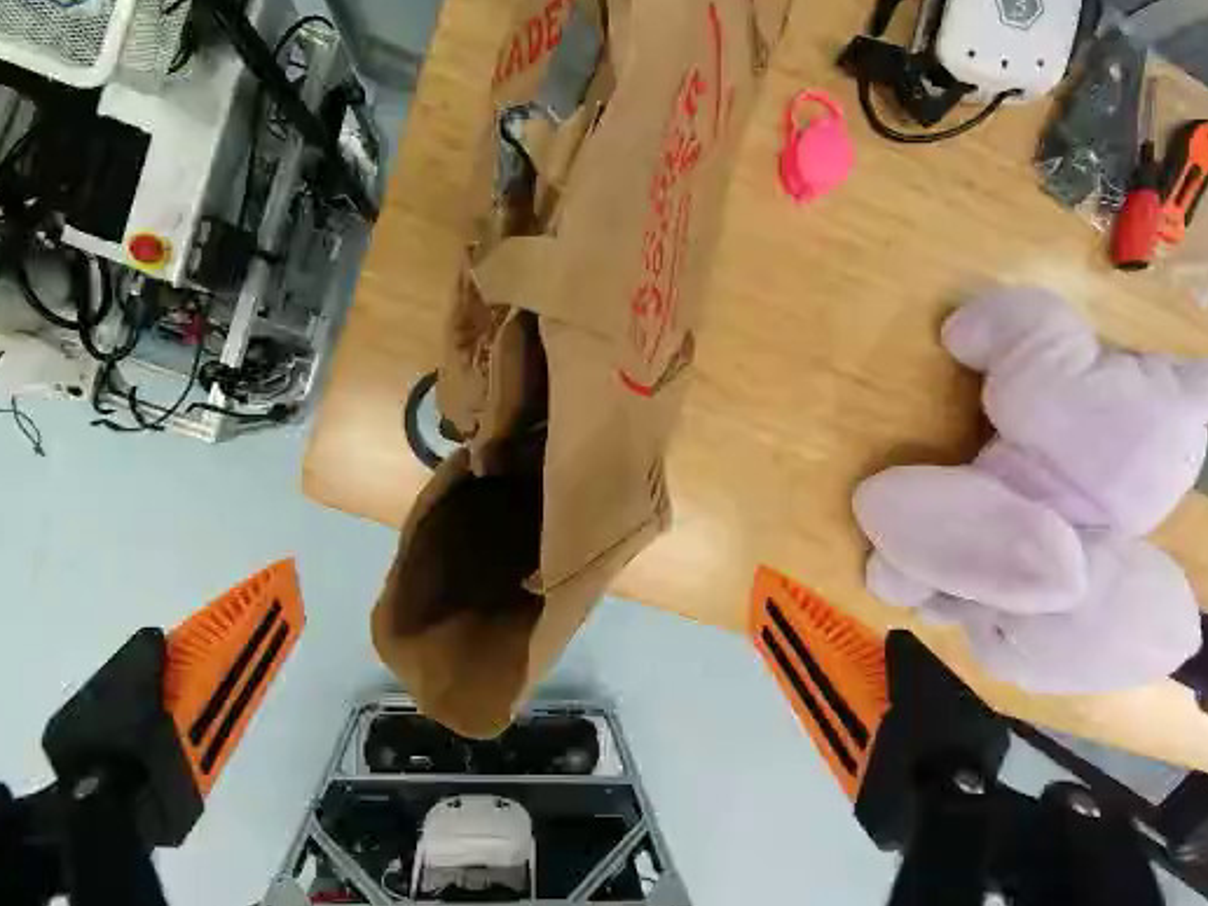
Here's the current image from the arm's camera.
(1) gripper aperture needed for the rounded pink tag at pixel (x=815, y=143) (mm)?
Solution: My estimate is 54 millimetres.
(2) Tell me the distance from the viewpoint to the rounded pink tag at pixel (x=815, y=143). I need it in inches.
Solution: About 16.9 inches.
